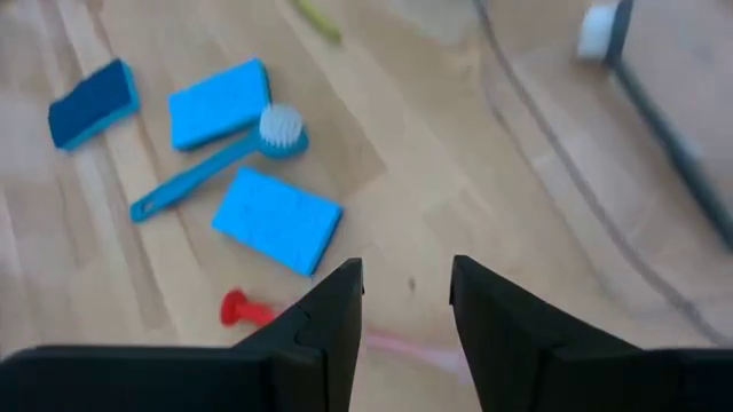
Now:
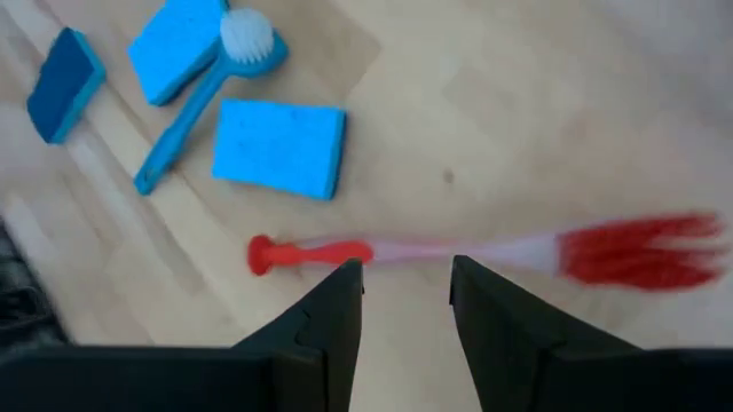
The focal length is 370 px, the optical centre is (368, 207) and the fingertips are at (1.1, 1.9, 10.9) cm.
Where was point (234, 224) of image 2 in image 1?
[214, 273]
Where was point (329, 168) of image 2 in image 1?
[317, 250]
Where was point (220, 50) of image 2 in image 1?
[252, 128]
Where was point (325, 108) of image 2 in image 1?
[327, 201]
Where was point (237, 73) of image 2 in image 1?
[262, 151]
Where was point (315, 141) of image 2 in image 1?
[310, 225]
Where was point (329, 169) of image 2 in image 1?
[316, 251]
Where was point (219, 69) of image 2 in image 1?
[247, 142]
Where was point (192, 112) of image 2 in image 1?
[210, 168]
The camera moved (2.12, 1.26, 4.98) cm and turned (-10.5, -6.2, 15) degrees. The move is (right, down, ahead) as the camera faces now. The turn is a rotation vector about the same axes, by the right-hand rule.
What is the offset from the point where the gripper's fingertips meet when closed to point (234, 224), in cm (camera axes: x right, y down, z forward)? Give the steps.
In image 1: (214, 273)
Lens distortion: small
Corrected for the turn = (214, 273) rotated by (10.5, 6.2, -15) degrees = (274, 234)
Parallax in x = 274 − 234 = 40 px
Pixels from centre = 274 − 368 = -94 px
Depth = (focal length × move right − pixels from centre × move ahead) ÷ parallax = (370 × 2.12 − (-94) × 4.98) ÷ 40 = (784.4 − (-468.12)) ÷ 40 = 1252.52 ÷ 40 = 31.3 cm
Right of the camera = (x − centre x) × depth ÷ focal length = (234 − 368) × 31.3 ÷ 370 = -11.3 cm
Down from the camera = (y − centre y) × depth ÷ focal length = (224 − 207) × 31.3 ÷ 370 = 1.4 cm
From the fingertips = (right, down, depth) − fingertips = (-11.3, 1.4, 31.3) − (1.1, 1.9, 10.9) = (-12.4, -0.5, 20.4) cm
Between the fingers? no
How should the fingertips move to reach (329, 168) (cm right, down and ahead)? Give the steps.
In image 1: (317, 250)
Lens distortion: small
Corrected for the turn = (317, 250) rotated by (10.5, 6.2, -15) degrees = (361, 189)
Parallax in x = 361 − 329 = 32 px
Pixels from centre = 361 − 368 = -7 px
Depth = (focal length × move right − pixels from centre × move ahead) ÷ parallax = (370 × 2.12 − (-7) × 4.98) ÷ 32 = (784.4 − (-34.86)) ÷ 32 = 819.26 ÷ 32 = 25.6 cm
Right of the camera = (x − centre x) × depth ÷ focal length = (329 − 368) × 25.6 ÷ 370 = -2.7 cm
Down from the camera = (y − centre y) × depth ÷ focal length = (168 − 207) × 25.6 ÷ 370 = -2.7 cm
From the fingertips = (right, down, depth) − fingertips = (-2.7, -2.7, 25.6) − (1.1, 1.9, 10.9) = (-3.8, -4.6, 14.7) cm
Between the fingers? no
